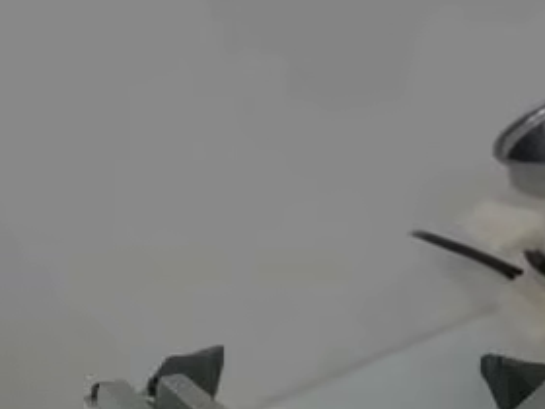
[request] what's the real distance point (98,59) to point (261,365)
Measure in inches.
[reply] My estimate is 13.4 in.
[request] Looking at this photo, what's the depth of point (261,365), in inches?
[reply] Around 26.4 in.
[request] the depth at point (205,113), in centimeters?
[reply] I'd estimate 61.5 cm.
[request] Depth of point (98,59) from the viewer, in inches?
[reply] Roughly 23.4 in from the viewpoint.
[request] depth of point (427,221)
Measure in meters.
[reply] I'd say 0.663 m.
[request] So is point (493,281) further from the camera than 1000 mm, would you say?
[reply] Nope.
